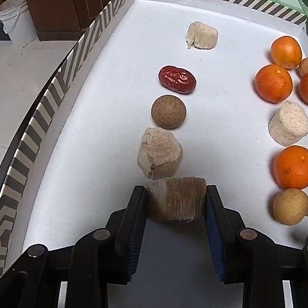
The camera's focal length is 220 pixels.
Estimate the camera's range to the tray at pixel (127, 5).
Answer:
Approximately 22.0 cm.
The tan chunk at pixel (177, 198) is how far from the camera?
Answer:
The camera is 10.4 cm from the tan chunk at pixel (177, 198).
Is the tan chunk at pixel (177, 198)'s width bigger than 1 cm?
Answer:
Yes.
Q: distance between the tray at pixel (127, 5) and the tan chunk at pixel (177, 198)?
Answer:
They're about 21.8 cm apart.
